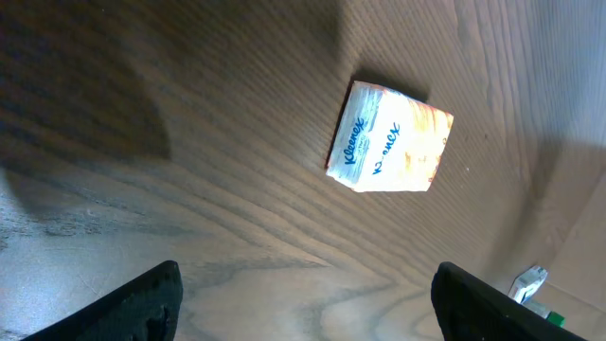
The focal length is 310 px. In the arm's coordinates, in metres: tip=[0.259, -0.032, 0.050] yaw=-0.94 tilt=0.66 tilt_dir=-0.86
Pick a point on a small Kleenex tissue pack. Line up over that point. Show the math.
Small Kleenex tissue pack: pixel (390, 150)
Spot straight below the gripper: (218, 199)
Offset right in the picture: about 0.081 m
Offset up in the picture: about 0.016 m
Picture right, in the arm's axes = (cos(yaw), sin(yaw)) = (cos(-0.94), sin(-0.94)) = (0.590, -0.808)
Picture up, in the arm's axes = (-sin(yaw), cos(yaw)) = (0.808, 0.590)
Move = offset right * picture right + offset up * picture up = 0.081 * (0.590, -0.808) + 0.016 * (0.808, 0.590) = (0.061, -0.056) m
New position = tip + move = (0.259, -0.032) + (0.061, -0.056) = (0.320, -0.088) m
Distance to move = sqrt(0.061^2 + (-0.056)^2) = 0.083 m
Lined up to begin with (within 0.02 m)? 0.083 >= 0.02, so no
